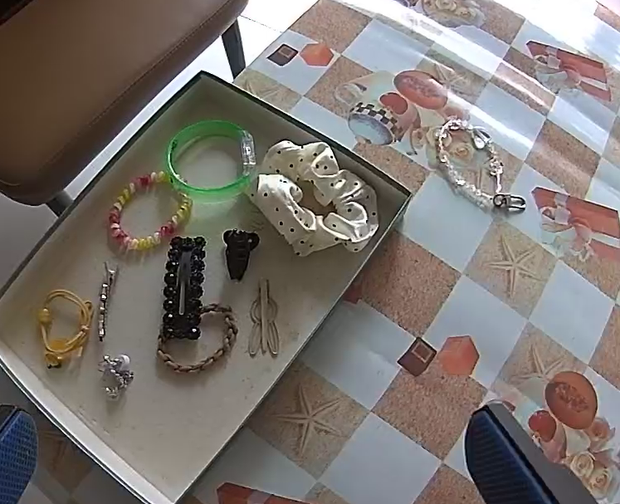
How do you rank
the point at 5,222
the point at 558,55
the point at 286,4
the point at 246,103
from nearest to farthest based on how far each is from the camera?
the point at 246,103 < the point at 558,55 < the point at 5,222 < the point at 286,4

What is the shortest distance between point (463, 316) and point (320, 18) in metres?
0.32

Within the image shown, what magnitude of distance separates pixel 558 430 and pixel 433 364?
4.65 inches

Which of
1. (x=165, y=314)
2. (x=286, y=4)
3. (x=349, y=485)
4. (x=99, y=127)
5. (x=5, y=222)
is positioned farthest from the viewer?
(x=286, y=4)

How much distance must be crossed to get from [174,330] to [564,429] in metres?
0.31

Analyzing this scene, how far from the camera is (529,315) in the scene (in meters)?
0.38

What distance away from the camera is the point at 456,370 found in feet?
1.20

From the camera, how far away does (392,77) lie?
459mm

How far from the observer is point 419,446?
345 mm

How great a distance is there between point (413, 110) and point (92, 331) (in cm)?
33.2

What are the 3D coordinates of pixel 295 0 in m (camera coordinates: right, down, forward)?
(-0.023, -0.676, 1.259)

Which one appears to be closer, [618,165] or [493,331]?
[493,331]

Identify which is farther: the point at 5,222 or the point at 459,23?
the point at 5,222

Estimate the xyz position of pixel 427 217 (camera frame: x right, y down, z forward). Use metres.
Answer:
(0.095, -0.028, 0.409)

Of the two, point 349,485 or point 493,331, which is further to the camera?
point 493,331

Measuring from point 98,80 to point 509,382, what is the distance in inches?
23.40

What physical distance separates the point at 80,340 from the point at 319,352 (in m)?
0.18

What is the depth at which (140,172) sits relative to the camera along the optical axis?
40.8 cm

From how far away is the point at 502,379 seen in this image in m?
0.36

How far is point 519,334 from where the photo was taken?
1.228 feet

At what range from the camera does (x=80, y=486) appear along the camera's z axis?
32.3cm

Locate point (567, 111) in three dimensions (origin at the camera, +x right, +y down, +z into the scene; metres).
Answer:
(0.258, -0.138, 0.449)

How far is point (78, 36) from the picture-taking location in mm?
640
